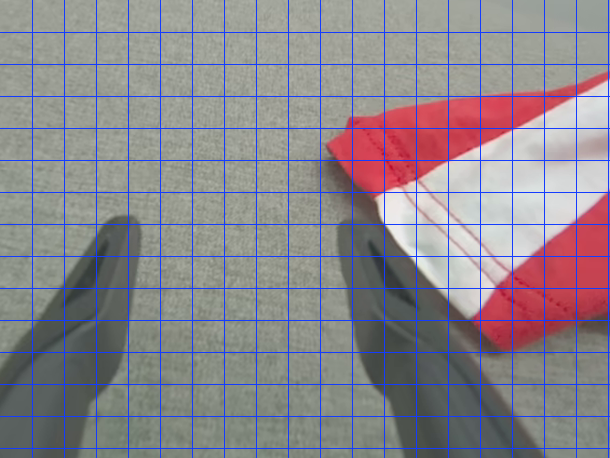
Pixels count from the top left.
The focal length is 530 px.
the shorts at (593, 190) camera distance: 6.3 inches
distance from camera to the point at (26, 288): 5.1 inches
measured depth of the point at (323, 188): 7.0 inches
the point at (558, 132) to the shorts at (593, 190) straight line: 0.8 inches
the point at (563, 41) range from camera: 12.7 inches
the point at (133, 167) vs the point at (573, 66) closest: the point at (133, 167)
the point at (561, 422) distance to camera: 5.8 inches
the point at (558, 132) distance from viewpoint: 6.2 inches
